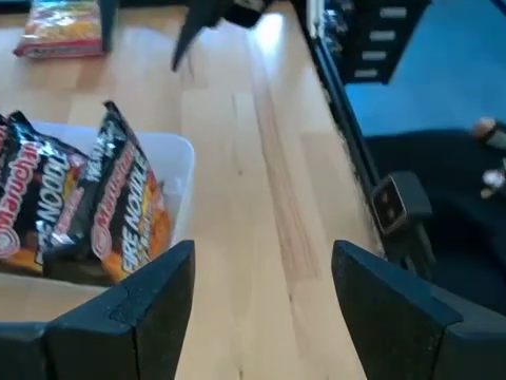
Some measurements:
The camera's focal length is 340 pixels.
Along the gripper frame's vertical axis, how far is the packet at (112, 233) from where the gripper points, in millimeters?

down: 57 mm

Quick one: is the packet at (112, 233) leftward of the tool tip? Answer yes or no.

yes

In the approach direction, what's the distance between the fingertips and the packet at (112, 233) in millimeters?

around 128 mm

